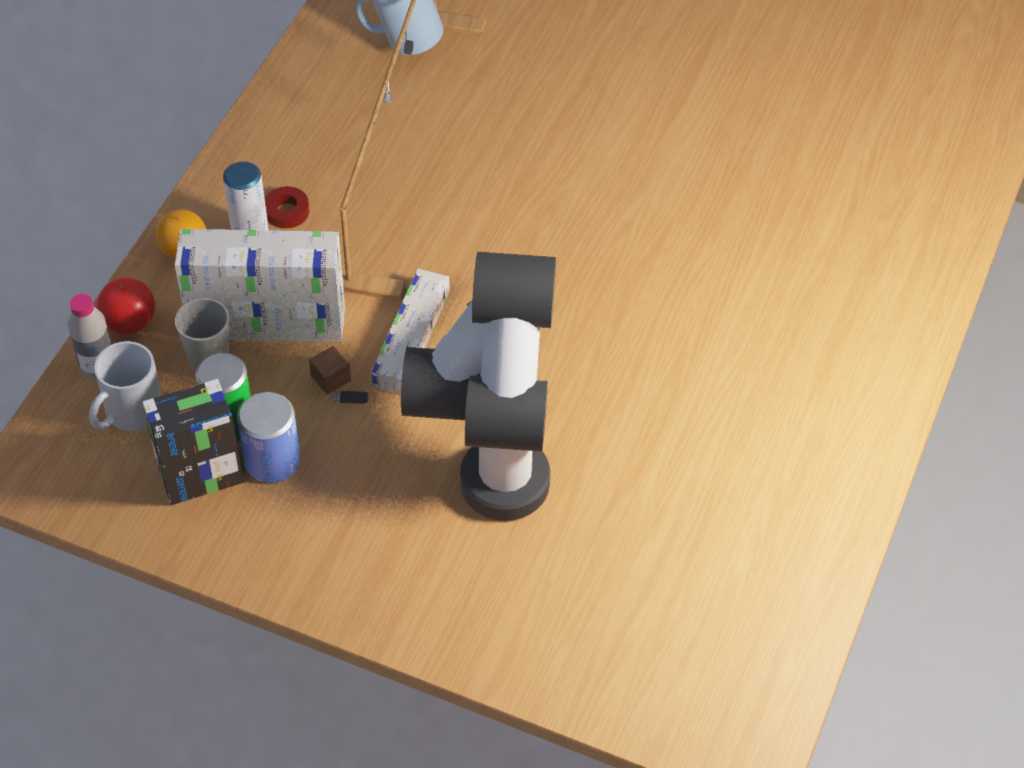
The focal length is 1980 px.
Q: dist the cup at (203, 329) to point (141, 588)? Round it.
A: roughly 1.0 metres
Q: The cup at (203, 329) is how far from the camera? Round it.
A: roughly 2.7 metres
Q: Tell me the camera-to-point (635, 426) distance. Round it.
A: roughly 2.7 metres
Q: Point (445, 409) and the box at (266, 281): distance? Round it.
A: roughly 0.3 metres
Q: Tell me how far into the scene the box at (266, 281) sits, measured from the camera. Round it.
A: roughly 2.7 metres
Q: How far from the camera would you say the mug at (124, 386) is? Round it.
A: roughly 2.7 metres
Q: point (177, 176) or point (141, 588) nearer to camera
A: point (141, 588)
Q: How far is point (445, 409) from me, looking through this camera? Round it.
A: roughly 2.5 metres
